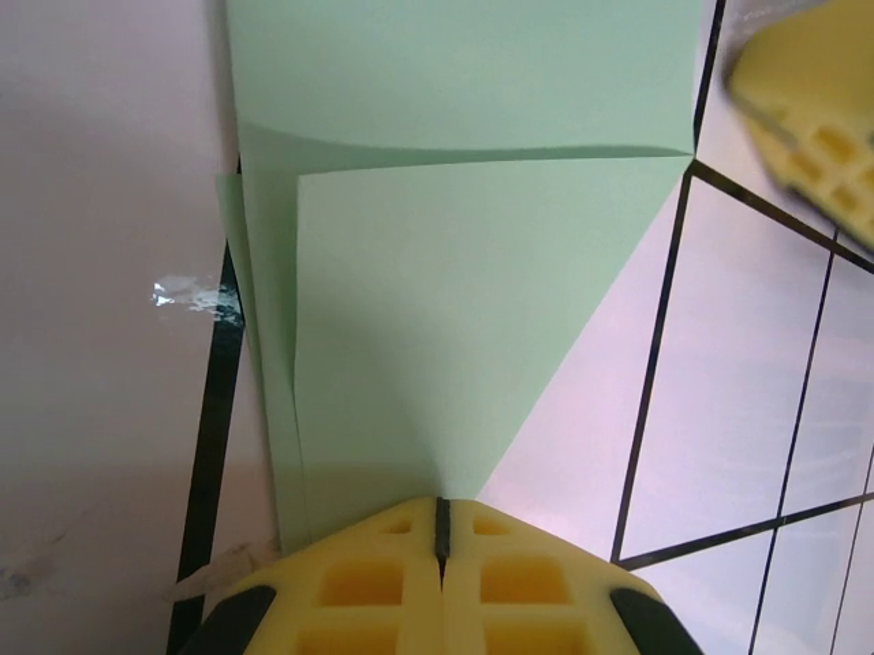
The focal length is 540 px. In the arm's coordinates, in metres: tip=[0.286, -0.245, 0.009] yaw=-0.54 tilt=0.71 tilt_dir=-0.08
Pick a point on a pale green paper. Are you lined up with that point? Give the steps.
Pale green paper: pixel (387, 82)
Going straight down, the gripper lands at: (432, 520)
Offset right in the image: about -0.010 m
Offset up in the image: about 0.071 m
Image right, in the arm's axes = (cos(yaw), sin(yaw)) = (cos(-0.54), sin(-0.54)) = (0.858, -0.514)
Image up, in the arm's axes = (-sin(yaw), cos(yaw)) = (0.514, 0.858)
Move = offset right * image right + offset up * image up = -0.010 * (0.858, -0.514) + 0.071 * (0.514, 0.858) = (0.028, 0.066) m
Target = tip + move = (0.286, -0.245) + (0.028, 0.066) = (0.314, -0.179) m
Length of the move = sqrt(0.028^2 + 0.066^2) = 0.072 m
Lined up (within 0.02 m)? 0.072 >= 0.02, so no
